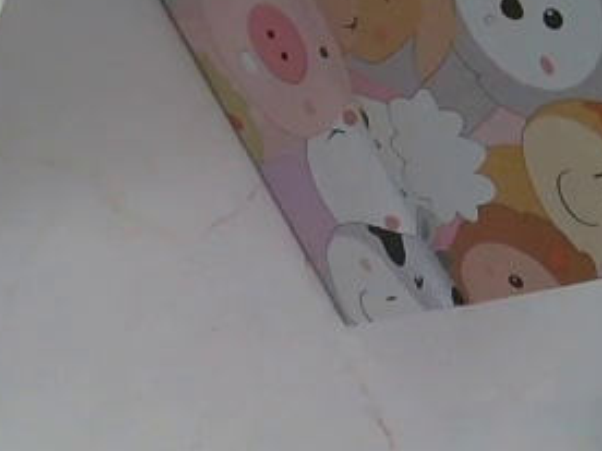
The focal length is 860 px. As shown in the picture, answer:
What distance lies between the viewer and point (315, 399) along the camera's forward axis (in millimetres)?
326

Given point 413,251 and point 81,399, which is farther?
point 413,251

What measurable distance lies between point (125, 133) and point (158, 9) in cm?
5.3

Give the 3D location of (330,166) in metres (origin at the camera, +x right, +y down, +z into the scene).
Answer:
(0.010, -0.021, 0.309)

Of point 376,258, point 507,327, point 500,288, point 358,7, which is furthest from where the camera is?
point 507,327

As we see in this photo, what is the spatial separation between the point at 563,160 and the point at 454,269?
2.50 inches

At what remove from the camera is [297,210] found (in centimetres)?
33.2

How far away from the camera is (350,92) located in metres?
0.284

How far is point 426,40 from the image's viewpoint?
0.253 metres

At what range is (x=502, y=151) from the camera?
0.257 meters

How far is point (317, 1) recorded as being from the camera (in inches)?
10.73

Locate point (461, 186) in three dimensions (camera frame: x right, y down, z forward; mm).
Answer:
(51, -12, 275)

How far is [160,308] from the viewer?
29.4cm

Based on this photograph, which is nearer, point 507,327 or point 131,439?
point 131,439

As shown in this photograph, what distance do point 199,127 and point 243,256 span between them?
0.050 meters

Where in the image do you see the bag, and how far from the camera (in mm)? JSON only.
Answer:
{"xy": [566, 42], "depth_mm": 226}

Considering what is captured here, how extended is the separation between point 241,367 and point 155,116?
0.095 meters

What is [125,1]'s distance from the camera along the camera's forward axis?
31.3 cm
